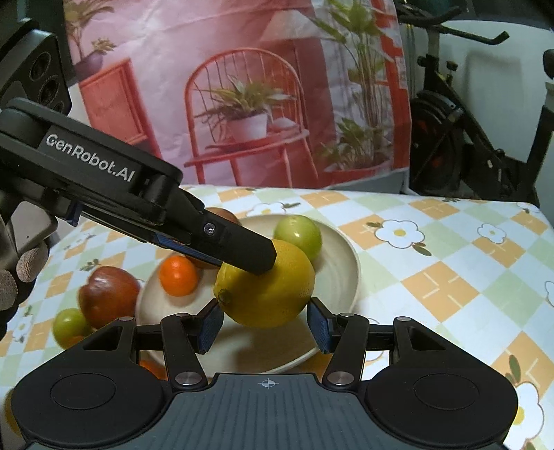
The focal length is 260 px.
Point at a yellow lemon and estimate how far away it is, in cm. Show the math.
Location: (268, 300)
Edge pixels: (222, 309), (312, 265)
Apparent size = √((312 - 222)² + (309 - 265)²) = 100 px
Physical size ≈ 5.5 cm
Distance from the camera = focal length × physical size / apparent size = 260 × 5.5 / 100 = 14.3 cm
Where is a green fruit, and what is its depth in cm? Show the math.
Location: (298, 230)
Edge pixels: (279, 221), (321, 246)
Apparent size = √((321 - 279)² + (246 - 221)²) = 49 px
Physical size ≈ 4.4 cm
Distance from the camera = focal length × physical size / apparent size = 260 × 4.4 / 49 = 23.3 cm
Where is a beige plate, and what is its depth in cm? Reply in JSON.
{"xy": [239, 349], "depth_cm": 18.1}
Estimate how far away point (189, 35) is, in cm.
60.5
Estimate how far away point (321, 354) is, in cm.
16.5
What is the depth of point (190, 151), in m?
0.825
